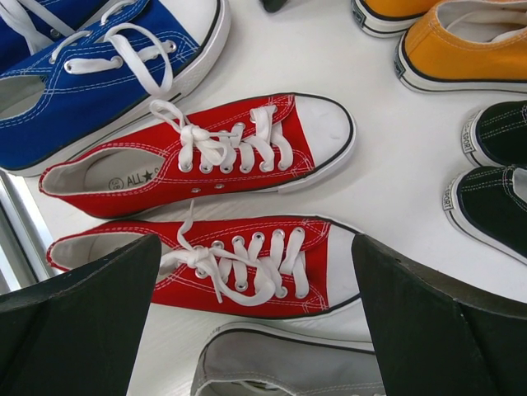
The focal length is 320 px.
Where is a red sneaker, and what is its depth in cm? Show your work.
Pixel: (281, 142)
Edges: (45, 172), (354, 126)
Apparent size = sqrt((354 - 45)^2 + (172 - 126)^2) = 312 px
Real size ≈ 23.9 cm
Distance = focal length * real size / apparent size = 320 * 23.9 / 312 = 24.5 cm
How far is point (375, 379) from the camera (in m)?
0.247
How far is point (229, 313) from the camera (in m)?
0.259
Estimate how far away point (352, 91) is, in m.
0.323
